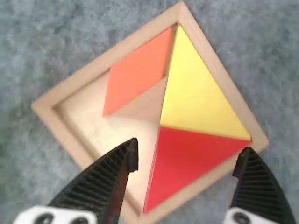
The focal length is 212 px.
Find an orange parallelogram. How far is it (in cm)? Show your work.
Location: (138, 70)
Edge pixels: (127, 55), (149, 88)
Span in the image = sqrt((149 - 127)**2 + (88 - 55)**2) = 40 px
Physical span ~ 2.7 cm
Depth = focal length * physical span / span in the image = 212 * 2.7 / 40 = 14.3 cm
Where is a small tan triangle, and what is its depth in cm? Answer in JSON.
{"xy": [142, 105], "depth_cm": 15.1}
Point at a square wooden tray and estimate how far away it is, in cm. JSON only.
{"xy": [110, 60], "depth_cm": 14.5}
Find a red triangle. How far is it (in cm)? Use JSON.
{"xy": [186, 159], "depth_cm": 15.4}
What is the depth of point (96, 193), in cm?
8.4
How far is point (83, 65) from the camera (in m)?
0.149
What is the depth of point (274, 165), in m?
0.167
